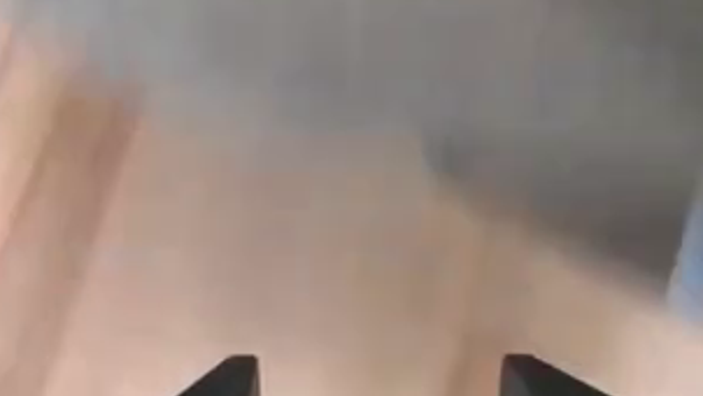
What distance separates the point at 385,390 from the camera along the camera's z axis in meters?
0.21

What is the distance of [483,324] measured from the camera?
0.21 meters

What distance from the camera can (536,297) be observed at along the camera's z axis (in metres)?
0.22

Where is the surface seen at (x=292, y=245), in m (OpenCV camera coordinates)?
(-0.018, 0.015, 0.223)

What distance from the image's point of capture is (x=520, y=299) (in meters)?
0.22

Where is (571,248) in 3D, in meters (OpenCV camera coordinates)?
(0.064, 0.015, 0.225)

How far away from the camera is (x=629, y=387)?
209 millimetres

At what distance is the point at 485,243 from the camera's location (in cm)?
22.5

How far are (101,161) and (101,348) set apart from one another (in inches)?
2.32

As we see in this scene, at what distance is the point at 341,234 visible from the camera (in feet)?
0.74

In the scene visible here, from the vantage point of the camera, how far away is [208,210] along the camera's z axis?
0.744 feet

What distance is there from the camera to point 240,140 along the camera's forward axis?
0.24 metres

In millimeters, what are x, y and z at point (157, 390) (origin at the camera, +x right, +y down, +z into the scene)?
(-55, 54, 206)
